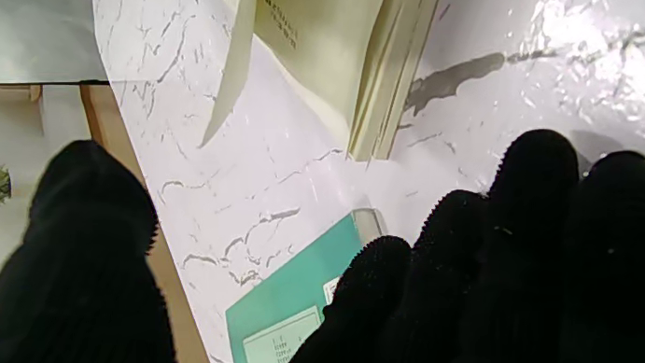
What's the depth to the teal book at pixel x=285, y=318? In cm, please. around 24.3 centimetres
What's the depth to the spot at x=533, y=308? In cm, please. around 7.6 centimetres
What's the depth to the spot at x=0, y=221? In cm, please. around 79.2 centimetres
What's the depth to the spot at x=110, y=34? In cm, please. around 67.6 centimetres
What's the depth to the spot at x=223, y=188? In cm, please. around 33.2 centimetres
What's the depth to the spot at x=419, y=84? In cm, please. around 14.8 centimetres
